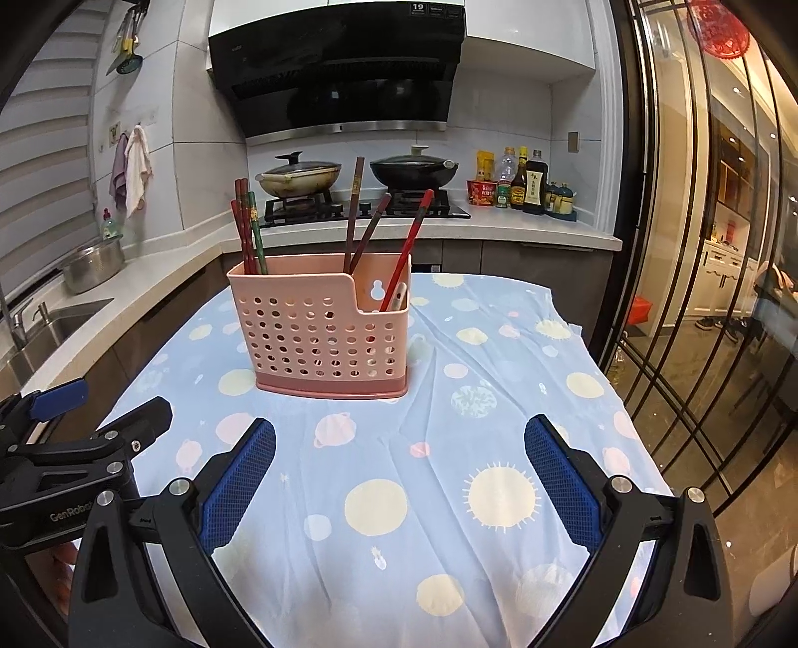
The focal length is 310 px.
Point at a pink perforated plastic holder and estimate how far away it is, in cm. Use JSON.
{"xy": [314, 336], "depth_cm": 29.7}
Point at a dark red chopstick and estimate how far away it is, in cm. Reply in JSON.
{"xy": [428, 194], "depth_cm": 29.7}
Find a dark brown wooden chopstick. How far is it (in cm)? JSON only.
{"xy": [350, 233], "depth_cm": 28.4}
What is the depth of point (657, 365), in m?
0.77
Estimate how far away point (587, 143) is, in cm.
88.2
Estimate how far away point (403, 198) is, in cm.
104.3
